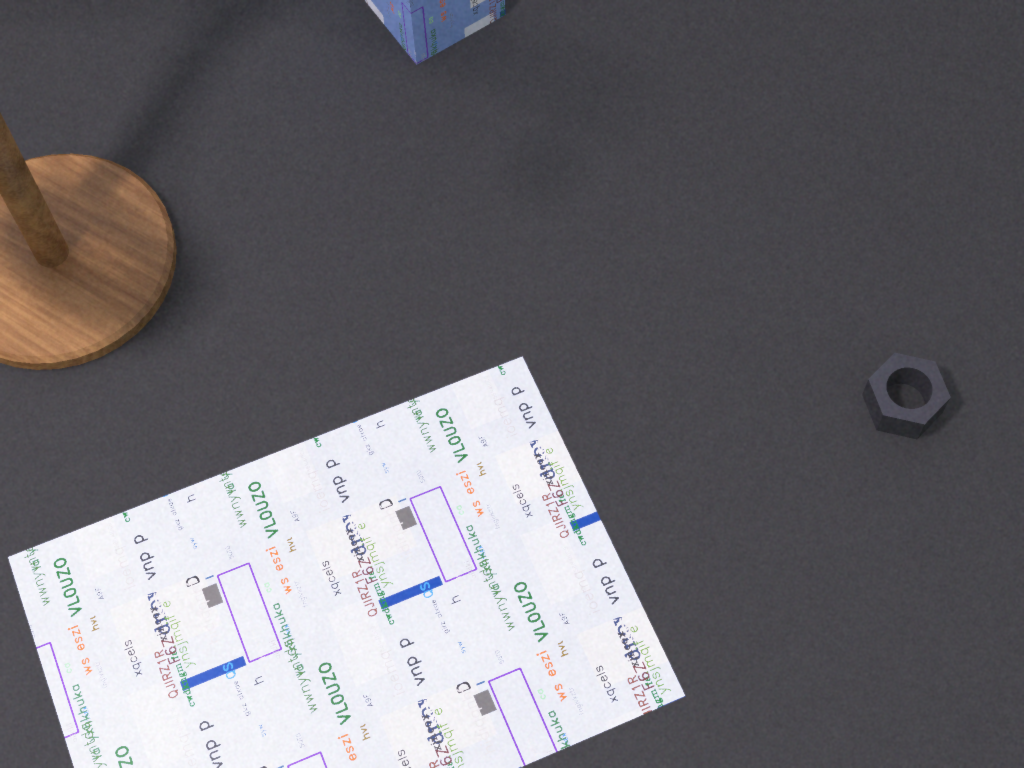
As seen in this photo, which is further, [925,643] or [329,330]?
[329,330]

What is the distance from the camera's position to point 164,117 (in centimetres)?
102.0

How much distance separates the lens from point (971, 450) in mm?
918

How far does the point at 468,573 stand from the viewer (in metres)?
0.893

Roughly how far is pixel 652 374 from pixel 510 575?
141 millimetres

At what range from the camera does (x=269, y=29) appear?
1047 millimetres

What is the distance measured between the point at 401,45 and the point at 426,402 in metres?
0.241

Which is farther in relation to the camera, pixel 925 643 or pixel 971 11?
pixel 971 11

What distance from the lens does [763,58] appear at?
1.031m

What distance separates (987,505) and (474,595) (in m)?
0.277

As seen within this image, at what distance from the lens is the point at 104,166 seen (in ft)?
3.246

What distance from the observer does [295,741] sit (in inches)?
33.72

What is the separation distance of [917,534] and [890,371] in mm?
89

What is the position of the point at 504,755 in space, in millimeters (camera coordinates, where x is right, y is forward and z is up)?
(-4, 852, -186)

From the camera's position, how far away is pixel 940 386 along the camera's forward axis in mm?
913

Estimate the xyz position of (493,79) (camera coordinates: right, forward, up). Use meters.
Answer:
(-0.011, 1.028, 0.184)

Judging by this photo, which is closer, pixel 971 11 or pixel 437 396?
pixel 437 396

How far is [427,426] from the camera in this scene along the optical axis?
0.930 meters

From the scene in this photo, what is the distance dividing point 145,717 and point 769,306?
0.405 m

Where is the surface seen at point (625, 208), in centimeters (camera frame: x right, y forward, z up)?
(6.6, 98.7, 10.2)

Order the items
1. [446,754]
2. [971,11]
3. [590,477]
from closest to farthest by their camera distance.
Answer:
1. [446,754]
2. [590,477]
3. [971,11]

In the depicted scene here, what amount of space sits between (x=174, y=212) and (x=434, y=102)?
0.552ft

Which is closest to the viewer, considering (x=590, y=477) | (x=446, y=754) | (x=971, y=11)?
(x=446, y=754)
